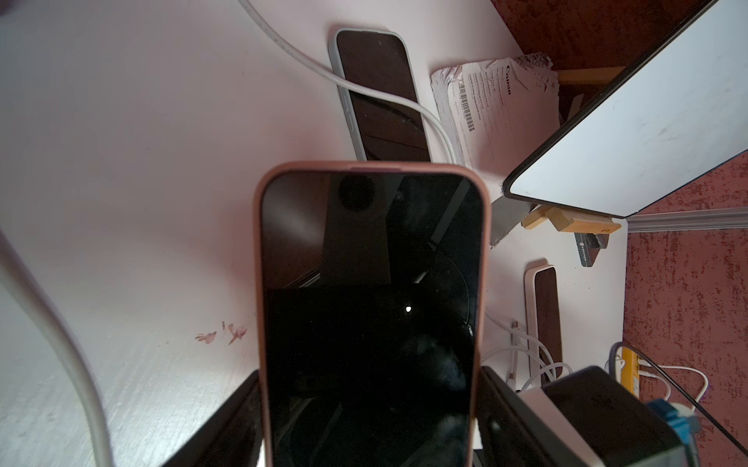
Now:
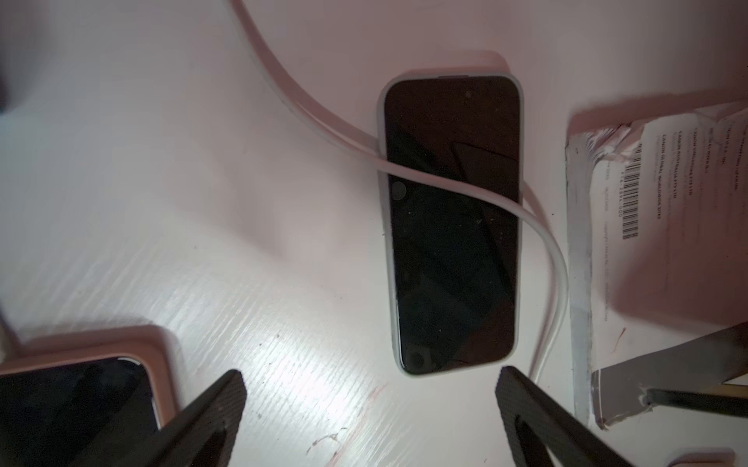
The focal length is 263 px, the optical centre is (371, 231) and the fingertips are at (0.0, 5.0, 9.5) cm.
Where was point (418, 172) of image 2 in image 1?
[363, 87]
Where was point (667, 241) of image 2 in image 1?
[486, 132]
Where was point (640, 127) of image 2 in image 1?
[460, 66]
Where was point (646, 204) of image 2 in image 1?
[473, 111]
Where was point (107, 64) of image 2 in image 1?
out of view
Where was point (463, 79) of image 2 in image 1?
[375, 34]
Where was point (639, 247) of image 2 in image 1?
[477, 136]
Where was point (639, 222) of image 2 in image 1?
[473, 121]
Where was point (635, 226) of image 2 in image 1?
[472, 124]
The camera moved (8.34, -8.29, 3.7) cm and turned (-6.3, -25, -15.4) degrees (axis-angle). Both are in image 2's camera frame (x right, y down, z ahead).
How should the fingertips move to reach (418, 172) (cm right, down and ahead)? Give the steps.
Same point in image 1: (363, 87)
Lens distortion: small, but non-square pixels can throw off triangulation
Depth ≈ 13.1 cm
Right of the camera = (x - centre x) · depth / focal length = (418 - 371) · 13.1 / 263 = 2.3 cm
Down from the camera = (y - centre y) · depth / focal length = (172 - 231) · 13.1 / 263 = -2.9 cm
Offset = (right, down, depth) - fingertips = (2.3, -2.9, 13.1) - (0.0, 5.0, 9.5) = (2.3, -7.9, 3.6) cm
Would closing now pinch that exact spot? no
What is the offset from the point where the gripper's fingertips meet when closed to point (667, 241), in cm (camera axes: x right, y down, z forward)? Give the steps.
Same point in image 1: (486, 132)
Lens distortion: small, but non-square pixels can throw off triangulation
Depth ≈ 15.6 cm
Right of the camera ≈ 17.7 cm
Down from the camera ≈ 0.5 cm
Offset = (right, down, depth) - fingertips = (17.7, 0.5, 15.6) - (0.0, 5.0, 9.5) = (17.7, -4.5, 6.1) cm
Would closing now pinch that exact spot? no
